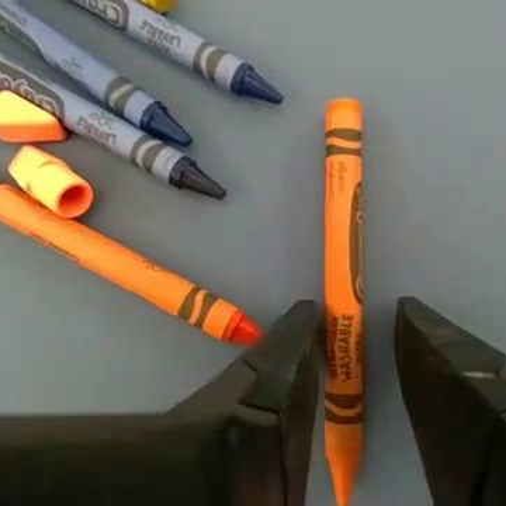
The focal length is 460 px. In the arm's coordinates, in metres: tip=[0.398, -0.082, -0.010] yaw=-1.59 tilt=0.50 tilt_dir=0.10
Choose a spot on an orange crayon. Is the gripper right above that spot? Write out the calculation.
Orange crayon: at (343, 267)
Where the gripper would land: (355, 327)
Gap right in the picture ≈ -0.003 m
Gap up in the picture ≈ 0.014 m
Picture right, in the arm's axes = (cos(yaw), sin(yaw)) = (cos(-1.59), sin(-1.59)) = (-0.019, -1.000)
Picture up, in the arm's axes = (-sin(yaw), cos(yaw)) = (1.000, -0.019)
Move = gap right × picture right + gap up × picture up = -0.003 × (-0.019, -1.000) + 0.014 × (1.000, -0.019) = (0.014, 0.003) m
Target = tip + move = (0.398, -0.082) + (0.014, 0.003) = (0.412, -0.079) m
Distance to move = √(0.014² + 0.003²) = 0.014 m
Lined up (within 0.02 m)? 0.014 < 0.02, so yes
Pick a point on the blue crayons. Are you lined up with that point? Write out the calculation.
Blue crayons: at (104, 89)
Where the gripper would land: (355, 327)
Gap right in the picture ≈ -0.060 m
Gap up in the picture ≈ 0.058 m
Picture right, in the arm's axes = (cos(yaw), sin(yaw)) = (cos(-1.59), sin(-1.59)) = (-0.019, -1.000)
Picture up, in the arm's axes = (-sin(yaw), cos(yaw)) = (1.000, -0.019)
Move = gap right × picture right + gap up × picture up = -0.060 × (-0.019, -1.000) + 0.058 × (1.000, -0.019) = (0.059, 0.059) m
Target = tip + move = (0.398, -0.082) + (0.059, 0.059) = (0.457, -0.023) m
Distance to move = √(0.059² + 0.059²) = 0.083 m
Lined up (within 0.02 m)? 0.083 ≥ 0.02, so no
